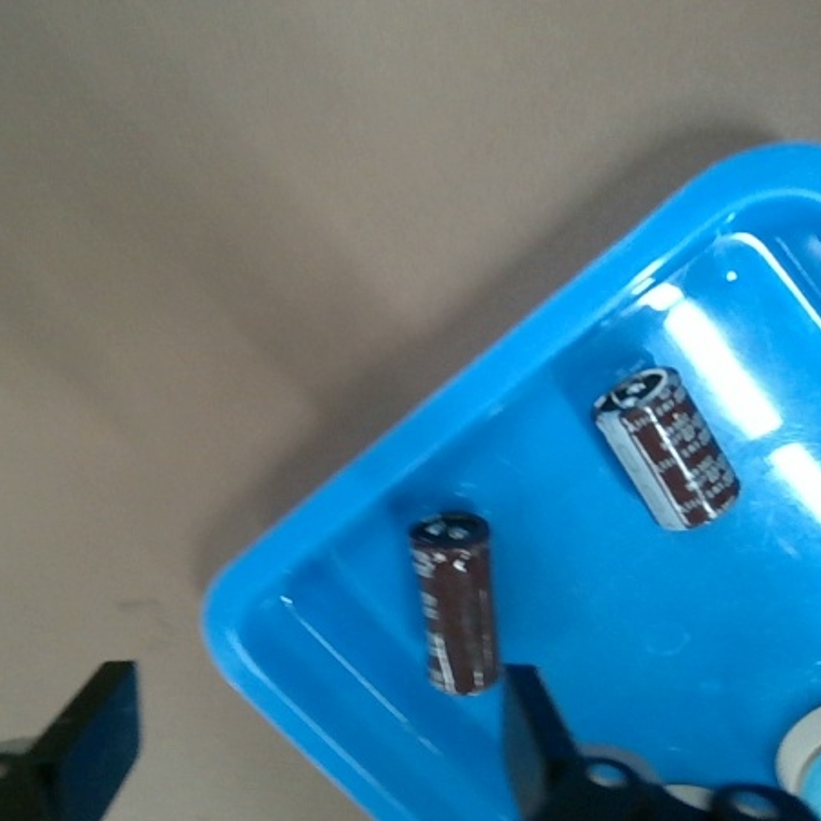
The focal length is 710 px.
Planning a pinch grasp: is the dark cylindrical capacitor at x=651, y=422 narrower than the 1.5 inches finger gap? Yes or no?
yes
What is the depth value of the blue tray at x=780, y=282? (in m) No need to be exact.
0.22 metres
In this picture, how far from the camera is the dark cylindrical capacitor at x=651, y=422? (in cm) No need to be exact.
21 centimetres
